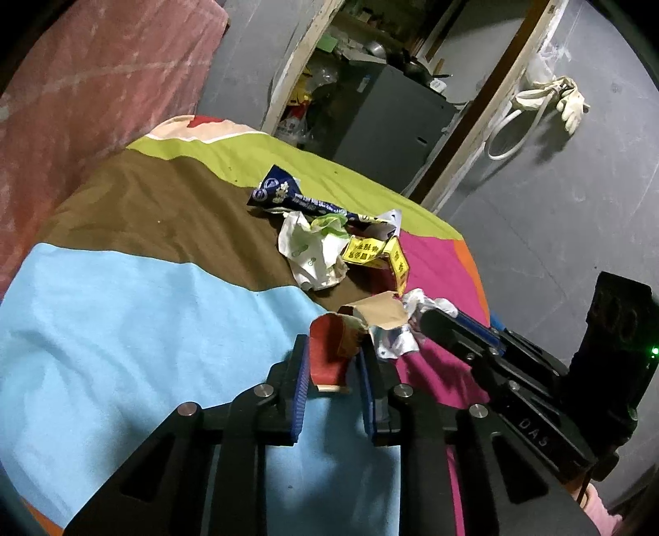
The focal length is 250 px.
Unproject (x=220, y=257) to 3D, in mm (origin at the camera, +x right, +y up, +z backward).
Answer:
(-69, 12, -146)

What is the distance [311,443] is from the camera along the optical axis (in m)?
0.10

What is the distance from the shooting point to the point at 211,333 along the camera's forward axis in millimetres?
113

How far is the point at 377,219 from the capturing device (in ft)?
0.74

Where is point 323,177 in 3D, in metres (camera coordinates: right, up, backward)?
(-0.010, 0.133, -0.316)

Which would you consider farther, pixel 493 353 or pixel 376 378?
pixel 493 353

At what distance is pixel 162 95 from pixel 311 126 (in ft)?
4.53

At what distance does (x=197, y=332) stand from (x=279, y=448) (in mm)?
68

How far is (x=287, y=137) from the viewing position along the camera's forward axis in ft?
4.66

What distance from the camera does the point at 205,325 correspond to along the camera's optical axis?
114 mm

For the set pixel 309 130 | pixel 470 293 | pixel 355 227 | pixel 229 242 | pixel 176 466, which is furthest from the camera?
pixel 309 130

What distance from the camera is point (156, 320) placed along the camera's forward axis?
10.2 centimetres

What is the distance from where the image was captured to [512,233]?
28.66 inches

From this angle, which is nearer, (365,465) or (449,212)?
(365,465)

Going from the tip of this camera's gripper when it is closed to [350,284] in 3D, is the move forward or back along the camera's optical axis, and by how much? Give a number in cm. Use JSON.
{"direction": "forward", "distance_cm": 5.9}

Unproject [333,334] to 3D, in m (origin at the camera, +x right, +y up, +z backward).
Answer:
(0.001, -0.027, -0.117)

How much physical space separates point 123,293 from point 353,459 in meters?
0.14

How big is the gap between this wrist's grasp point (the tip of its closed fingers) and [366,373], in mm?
41

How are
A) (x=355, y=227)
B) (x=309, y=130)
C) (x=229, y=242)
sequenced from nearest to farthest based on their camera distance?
(x=229, y=242), (x=355, y=227), (x=309, y=130)

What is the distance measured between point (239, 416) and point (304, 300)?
0.09 meters

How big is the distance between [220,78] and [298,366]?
0.75 m

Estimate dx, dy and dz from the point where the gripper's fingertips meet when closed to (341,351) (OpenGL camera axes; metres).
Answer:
(0.005, 0.000, 0.013)

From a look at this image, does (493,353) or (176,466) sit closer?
(176,466)

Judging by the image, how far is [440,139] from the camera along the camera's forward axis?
1.10m

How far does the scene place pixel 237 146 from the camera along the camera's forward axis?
0.899 ft

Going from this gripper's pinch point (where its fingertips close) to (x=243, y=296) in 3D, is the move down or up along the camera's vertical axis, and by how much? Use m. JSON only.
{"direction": "up", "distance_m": 0.024}

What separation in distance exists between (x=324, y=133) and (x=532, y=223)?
1.11 metres
